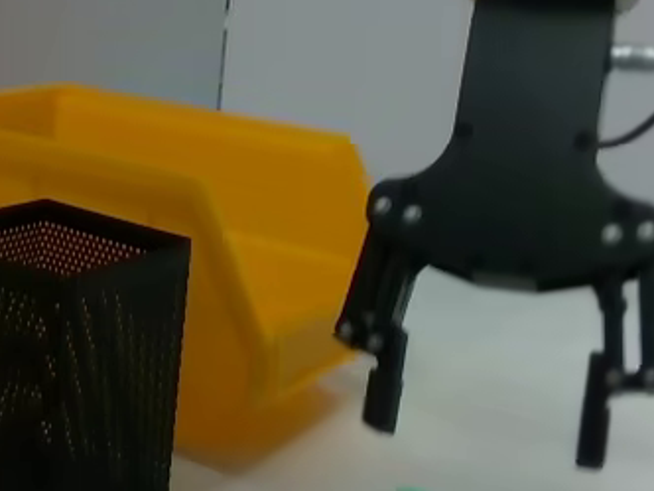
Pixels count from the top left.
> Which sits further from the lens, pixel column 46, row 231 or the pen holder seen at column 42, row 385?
pixel column 46, row 231
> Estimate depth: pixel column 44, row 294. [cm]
36.7 cm
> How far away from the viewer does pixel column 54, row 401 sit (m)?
0.377 m
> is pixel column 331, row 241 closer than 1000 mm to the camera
yes
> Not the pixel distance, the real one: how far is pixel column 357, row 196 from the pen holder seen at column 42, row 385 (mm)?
243 mm
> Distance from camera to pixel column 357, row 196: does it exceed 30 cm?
yes
